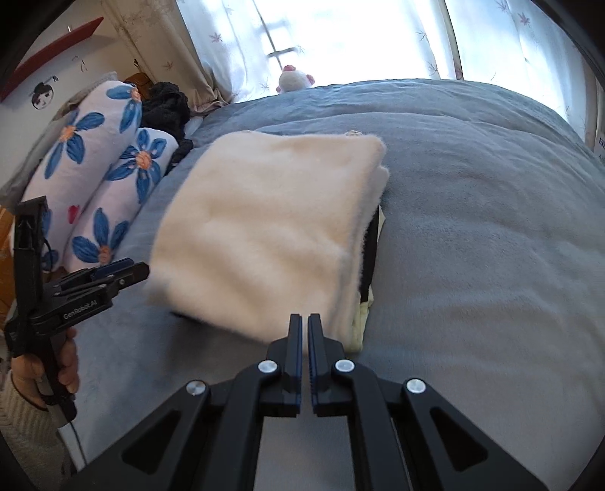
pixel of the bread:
Can't see any bread
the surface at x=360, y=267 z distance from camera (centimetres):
22.6
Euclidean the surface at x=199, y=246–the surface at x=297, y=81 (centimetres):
89.9
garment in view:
Yes
